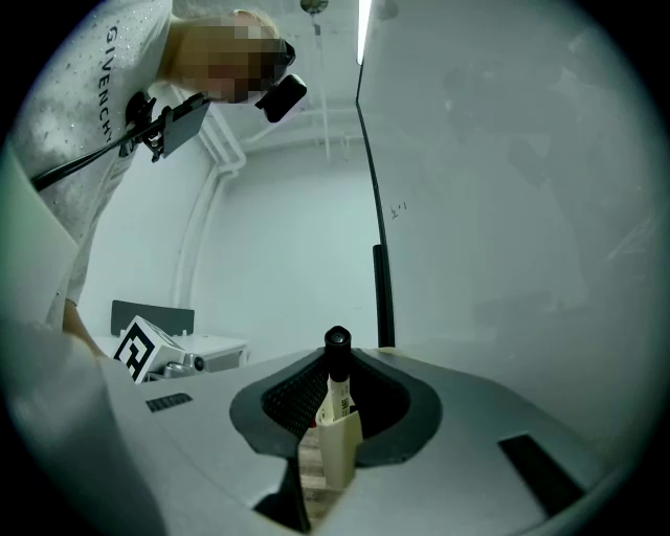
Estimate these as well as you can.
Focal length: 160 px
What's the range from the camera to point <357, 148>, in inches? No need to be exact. 80 in
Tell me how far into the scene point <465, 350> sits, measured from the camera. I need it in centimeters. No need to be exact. 9 cm
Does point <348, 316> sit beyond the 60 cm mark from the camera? yes
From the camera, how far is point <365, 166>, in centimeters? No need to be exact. 194 cm
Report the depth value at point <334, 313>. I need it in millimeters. 1523 mm
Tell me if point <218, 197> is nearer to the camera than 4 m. yes
